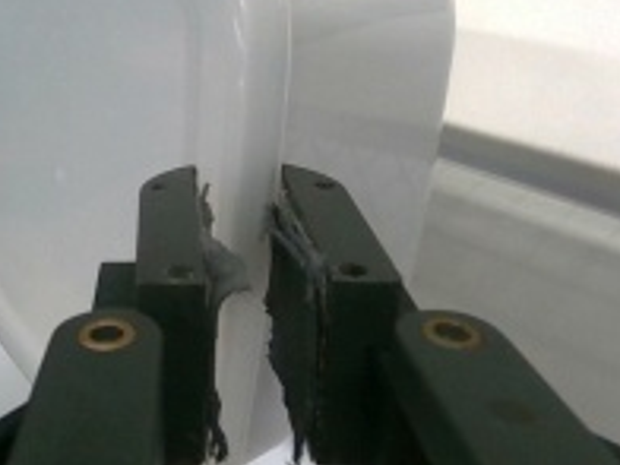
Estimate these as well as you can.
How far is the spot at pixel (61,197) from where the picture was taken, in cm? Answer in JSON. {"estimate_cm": 16.0}
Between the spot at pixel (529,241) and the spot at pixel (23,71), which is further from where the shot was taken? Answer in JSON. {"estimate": "spot at pixel (529,241)"}
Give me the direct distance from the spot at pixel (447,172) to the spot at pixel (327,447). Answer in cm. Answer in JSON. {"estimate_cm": 37.6}
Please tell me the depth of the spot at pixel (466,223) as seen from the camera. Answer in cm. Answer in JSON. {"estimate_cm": 41.3}
